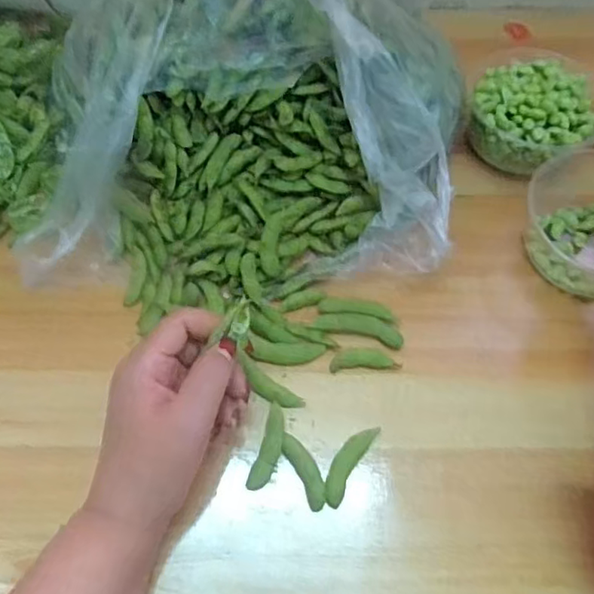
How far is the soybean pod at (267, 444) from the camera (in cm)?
38.0
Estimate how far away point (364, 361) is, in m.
0.410
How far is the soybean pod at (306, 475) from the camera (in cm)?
37.2
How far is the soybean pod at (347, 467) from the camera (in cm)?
37.8
